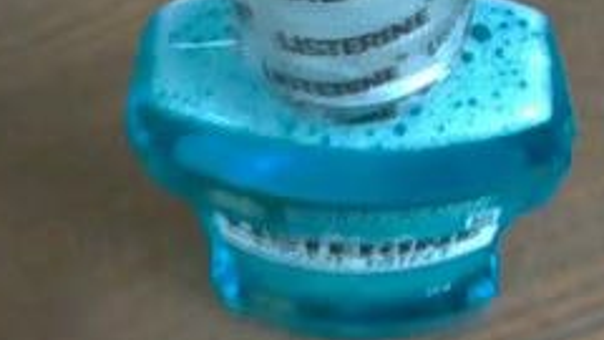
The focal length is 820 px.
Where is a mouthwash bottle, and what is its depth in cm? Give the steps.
Pixel: (356, 127)
Edge pixels: (131, 141), (509, 1)
Apparent size = sqrt((509 - 131)^2 + (141 - 1)^2) = 403 px
Actual size ≈ 6.3 cm
Depth = focal length * actual size / apparent size = 820 * 6.3 / 403 = 12.8 cm
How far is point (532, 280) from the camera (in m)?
0.24
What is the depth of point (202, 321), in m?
0.24
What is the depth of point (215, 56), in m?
0.12
